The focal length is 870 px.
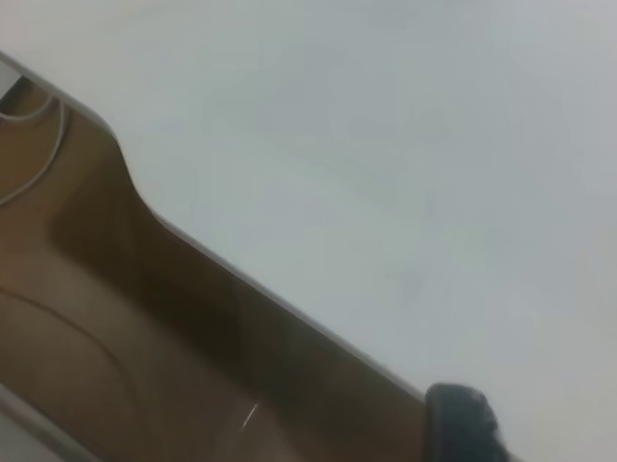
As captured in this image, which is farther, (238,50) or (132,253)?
(132,253)

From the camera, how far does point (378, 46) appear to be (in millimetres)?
427

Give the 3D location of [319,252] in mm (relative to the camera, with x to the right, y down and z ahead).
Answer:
(5, 10, 398)

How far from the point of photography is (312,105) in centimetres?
42.0

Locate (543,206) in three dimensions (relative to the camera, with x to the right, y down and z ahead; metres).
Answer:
(0.106, -0.011, 0.397)

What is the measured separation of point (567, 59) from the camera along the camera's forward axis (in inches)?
16.44

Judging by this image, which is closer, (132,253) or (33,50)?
(33,50)

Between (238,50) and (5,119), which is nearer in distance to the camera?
(238,50)

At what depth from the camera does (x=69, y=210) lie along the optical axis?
1.339m

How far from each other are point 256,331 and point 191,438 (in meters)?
0.174

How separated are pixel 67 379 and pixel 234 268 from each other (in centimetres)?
93.8

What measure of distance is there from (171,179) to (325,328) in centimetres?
10.3

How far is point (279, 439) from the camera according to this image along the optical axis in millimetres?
1216

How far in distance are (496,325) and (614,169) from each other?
92 millimetres

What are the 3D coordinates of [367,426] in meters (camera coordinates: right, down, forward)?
(0.081, 0.271, 1.211)

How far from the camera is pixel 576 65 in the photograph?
0.417 meters

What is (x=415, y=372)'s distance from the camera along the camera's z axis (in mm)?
379

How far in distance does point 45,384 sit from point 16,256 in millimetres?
202

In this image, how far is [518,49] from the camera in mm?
421

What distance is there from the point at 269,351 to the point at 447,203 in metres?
0.880

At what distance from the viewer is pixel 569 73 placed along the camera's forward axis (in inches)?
16.35
